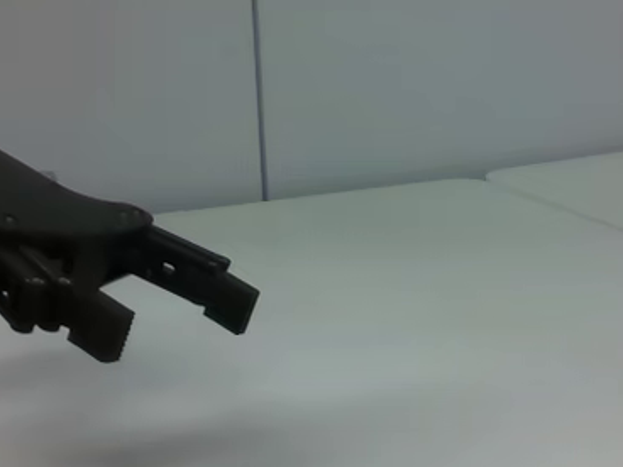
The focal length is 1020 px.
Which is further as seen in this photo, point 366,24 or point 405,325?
point 366,24

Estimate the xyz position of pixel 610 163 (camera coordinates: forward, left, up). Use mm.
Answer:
(941, -273, 64)

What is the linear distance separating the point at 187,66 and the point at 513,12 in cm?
29.1

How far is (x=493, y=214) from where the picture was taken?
79.2cm

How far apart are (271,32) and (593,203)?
28.9 centimetres

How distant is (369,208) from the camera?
0.82m

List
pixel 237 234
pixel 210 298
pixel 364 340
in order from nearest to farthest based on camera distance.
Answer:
pixel 210 298
pixel 364 340
pixel 237 234

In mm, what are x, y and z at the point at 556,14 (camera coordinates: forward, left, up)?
(901, -215, 193)

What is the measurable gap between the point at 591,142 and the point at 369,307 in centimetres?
44.0

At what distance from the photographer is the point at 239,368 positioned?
0.53 m

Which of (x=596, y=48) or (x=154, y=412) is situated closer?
(x=154, y=412)

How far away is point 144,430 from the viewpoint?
0.47 metres

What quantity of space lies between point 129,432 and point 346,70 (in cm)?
46.3

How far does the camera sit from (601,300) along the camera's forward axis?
0.60 metres

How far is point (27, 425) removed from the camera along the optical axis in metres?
0.47

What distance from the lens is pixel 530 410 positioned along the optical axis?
469 millimetres

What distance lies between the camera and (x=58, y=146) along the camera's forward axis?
2.625 feet

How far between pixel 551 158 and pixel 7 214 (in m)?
0.66

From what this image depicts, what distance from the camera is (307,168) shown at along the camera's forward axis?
873mm

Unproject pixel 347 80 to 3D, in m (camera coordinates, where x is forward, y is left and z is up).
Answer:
(0.857, -0.031, 0.129)

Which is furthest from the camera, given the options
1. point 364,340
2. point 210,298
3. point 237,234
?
point 237,234

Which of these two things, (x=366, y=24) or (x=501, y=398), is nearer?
(x=501, y=398)

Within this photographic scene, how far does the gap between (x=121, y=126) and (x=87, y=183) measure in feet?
0.18
